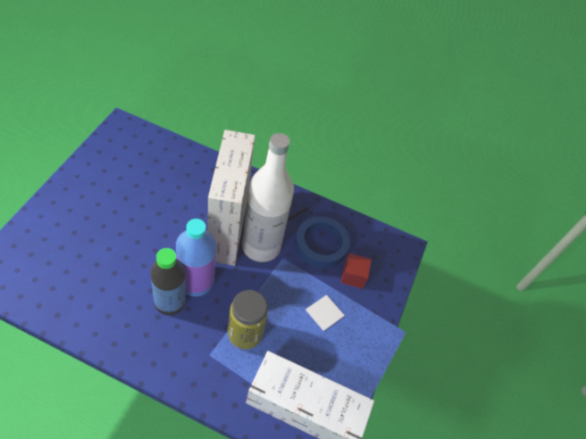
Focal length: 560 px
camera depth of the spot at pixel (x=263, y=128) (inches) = 89.0
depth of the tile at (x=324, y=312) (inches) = 40.7
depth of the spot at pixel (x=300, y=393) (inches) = 34.6
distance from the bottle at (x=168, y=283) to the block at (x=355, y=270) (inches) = 13.8
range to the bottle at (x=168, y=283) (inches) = 35.4
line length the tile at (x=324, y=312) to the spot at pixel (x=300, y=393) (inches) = 7.5
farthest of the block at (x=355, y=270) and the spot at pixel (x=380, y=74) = spot at pixel (x=380, y=74)
